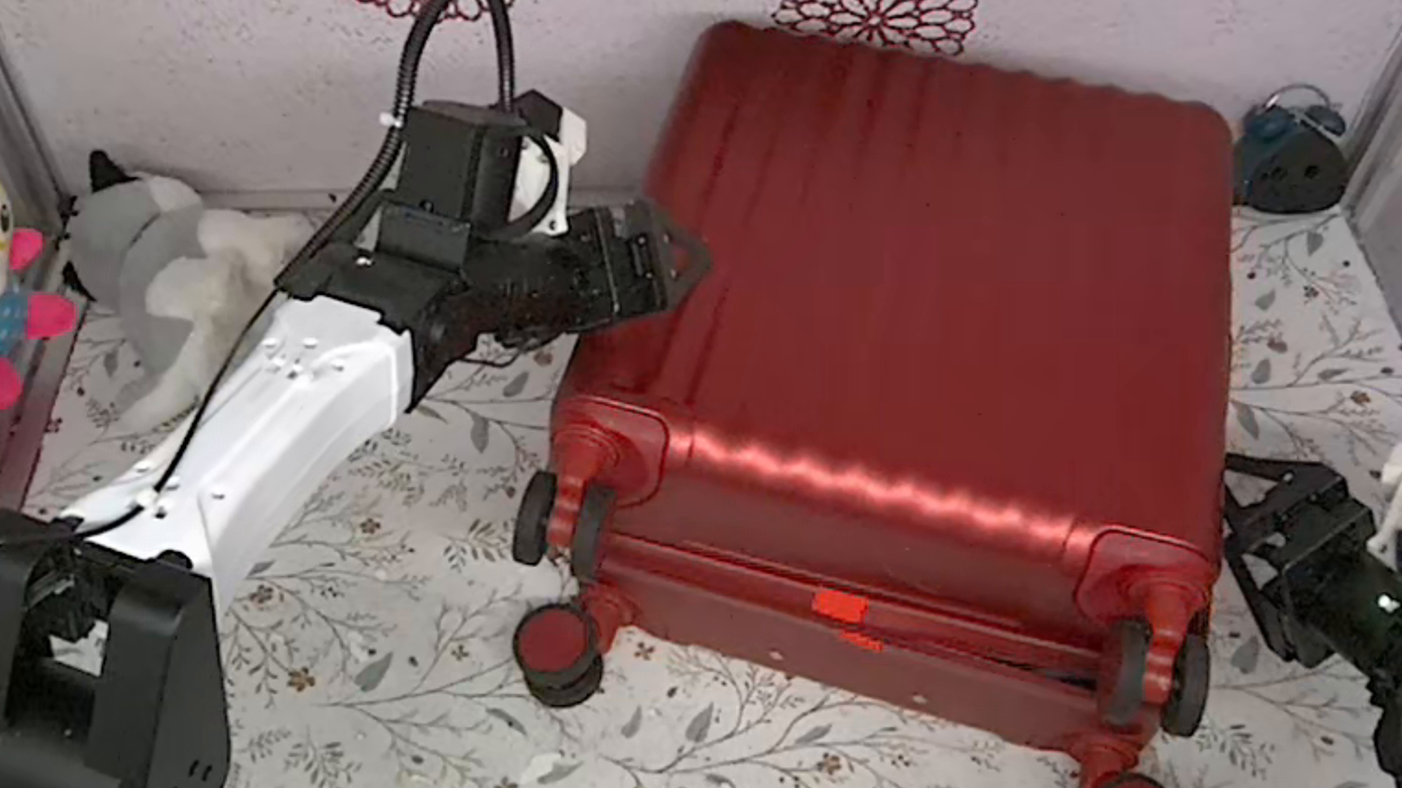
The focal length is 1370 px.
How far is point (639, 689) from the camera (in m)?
0.94
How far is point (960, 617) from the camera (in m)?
0.82
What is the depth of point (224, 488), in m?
0.54
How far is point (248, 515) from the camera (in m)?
0.54
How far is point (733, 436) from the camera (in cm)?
78.7
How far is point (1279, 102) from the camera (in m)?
1.21
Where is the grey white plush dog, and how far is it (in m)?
(144, 248), 1.076 m
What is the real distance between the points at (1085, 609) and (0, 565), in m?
0.57
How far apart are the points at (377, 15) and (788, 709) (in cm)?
63.6
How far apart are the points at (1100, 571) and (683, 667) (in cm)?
31.3
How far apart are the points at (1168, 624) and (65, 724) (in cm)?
55.3
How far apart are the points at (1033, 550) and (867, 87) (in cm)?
36.2
